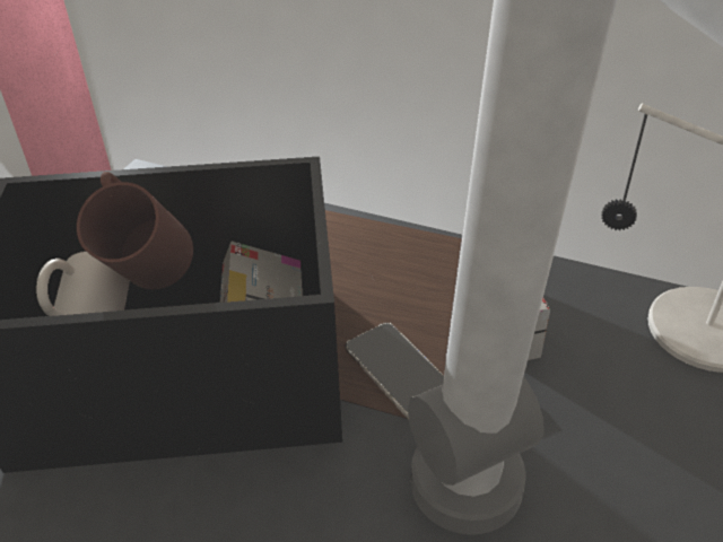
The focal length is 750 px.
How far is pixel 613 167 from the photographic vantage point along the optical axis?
257.3cm

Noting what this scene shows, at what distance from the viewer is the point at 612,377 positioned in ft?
3.049

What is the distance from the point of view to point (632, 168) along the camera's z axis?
34.25 inches

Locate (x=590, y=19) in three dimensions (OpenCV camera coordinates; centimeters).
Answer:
(12.8, -14.1, 42.2)

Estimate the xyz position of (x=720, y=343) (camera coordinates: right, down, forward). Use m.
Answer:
(0.452, 0.092, 0.950)

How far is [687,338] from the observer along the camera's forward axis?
95.8 cm

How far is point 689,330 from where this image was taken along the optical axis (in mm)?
968

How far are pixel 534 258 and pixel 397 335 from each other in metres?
0.446

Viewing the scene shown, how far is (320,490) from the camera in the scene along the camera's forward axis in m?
0.817

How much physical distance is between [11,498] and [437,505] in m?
0.460

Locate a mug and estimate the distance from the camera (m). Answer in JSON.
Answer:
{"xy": [127, 230], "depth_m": 0.845}

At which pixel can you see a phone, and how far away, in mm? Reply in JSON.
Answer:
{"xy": [394, 364], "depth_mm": 939}

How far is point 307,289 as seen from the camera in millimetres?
1037

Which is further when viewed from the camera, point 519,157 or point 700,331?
point 700,331

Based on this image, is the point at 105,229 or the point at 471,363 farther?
the point at 105,229

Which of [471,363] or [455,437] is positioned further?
[455,437]

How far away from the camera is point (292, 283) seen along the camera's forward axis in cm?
91.2

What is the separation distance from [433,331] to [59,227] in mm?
490

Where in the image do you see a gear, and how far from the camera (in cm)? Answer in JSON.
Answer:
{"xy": [619, 209], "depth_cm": 90.0}

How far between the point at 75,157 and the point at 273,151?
0.740m
